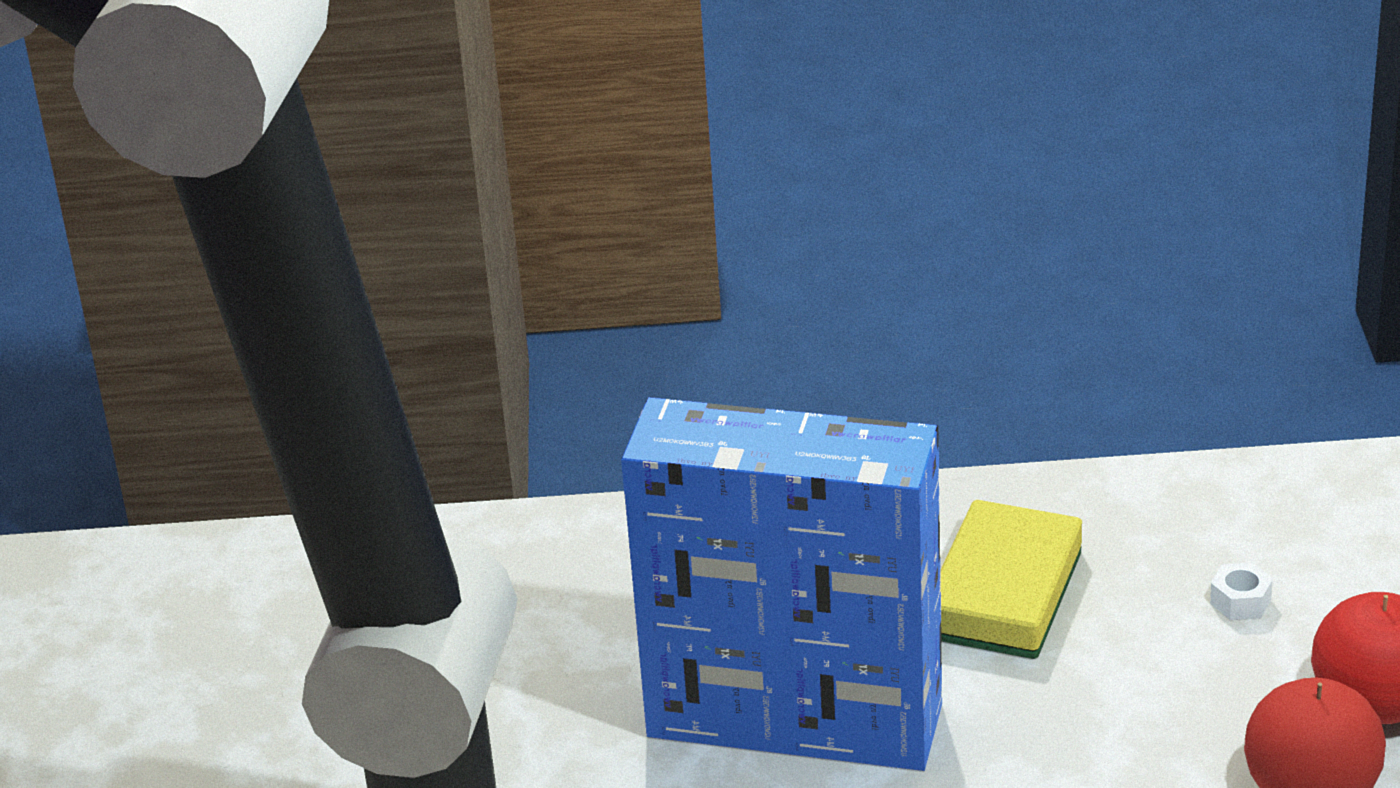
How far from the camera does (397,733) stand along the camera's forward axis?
1.53 meters

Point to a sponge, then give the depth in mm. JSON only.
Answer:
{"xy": [1007, 577], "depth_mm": 1809}

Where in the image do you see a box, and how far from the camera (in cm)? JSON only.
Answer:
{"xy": [787, 580], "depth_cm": 165.7}

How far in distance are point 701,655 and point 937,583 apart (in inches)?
5.47

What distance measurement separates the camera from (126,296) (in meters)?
2.60

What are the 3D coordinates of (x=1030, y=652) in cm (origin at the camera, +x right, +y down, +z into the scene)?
(19.5, 15.3, 178.6)

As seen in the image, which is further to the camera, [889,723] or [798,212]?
[798,212]

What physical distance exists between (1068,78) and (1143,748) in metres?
1.94

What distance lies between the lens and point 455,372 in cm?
265.7

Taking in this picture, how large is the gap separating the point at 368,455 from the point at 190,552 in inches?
19.57

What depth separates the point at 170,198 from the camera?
2.54m

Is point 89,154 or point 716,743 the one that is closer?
point 716,743

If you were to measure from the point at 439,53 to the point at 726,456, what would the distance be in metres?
0.92

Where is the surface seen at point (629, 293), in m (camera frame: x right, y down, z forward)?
(-0.074, -0.105, 3.167)

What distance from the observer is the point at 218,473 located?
2.71 m

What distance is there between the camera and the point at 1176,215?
3.31 metres

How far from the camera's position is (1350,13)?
11.965 ft

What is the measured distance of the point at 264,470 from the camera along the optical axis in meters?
2.71

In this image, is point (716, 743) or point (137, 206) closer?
point (716, 743)
